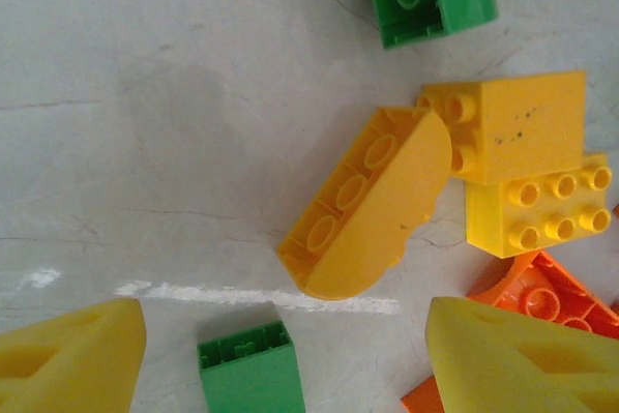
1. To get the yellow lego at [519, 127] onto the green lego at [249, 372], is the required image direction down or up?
down
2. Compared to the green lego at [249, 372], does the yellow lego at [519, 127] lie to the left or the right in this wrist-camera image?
right
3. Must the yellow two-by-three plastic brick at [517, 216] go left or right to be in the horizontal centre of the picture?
left
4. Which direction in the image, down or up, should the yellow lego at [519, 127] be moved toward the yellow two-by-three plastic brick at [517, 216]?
down
